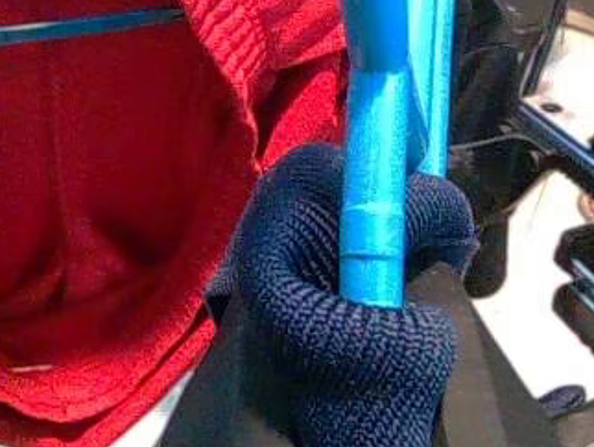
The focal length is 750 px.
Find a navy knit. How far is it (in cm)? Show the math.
Location: (366, 368)
Endpoints: (293, 387), (454, 355)
Span in the image = √((454 - 293)² + (387 - 355)²) = 164 px
Actual span ≈ 1.5 cm
Distance = focal length × actual span / span in the image = 750 × 1.5 / 164 = 6.9 cm
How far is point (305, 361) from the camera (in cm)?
6.5
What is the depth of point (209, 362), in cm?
7.6
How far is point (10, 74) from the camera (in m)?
0.31
